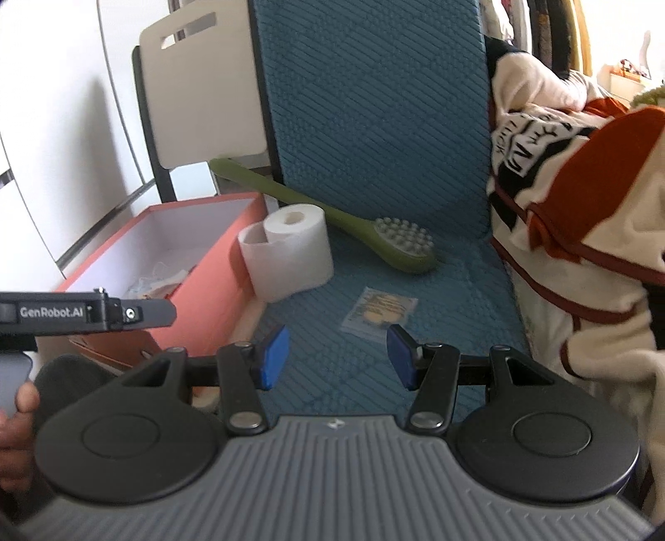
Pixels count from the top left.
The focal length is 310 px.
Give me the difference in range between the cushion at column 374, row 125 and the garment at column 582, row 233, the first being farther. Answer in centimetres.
About 22.5 centimetres further away.
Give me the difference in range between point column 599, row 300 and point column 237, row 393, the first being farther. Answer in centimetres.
About 12.8 centimetres further away.
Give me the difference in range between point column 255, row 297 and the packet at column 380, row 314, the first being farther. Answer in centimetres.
About 7.5 centimetres further away.
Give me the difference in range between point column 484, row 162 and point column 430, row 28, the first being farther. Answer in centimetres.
About 8.9 centimetres further away.
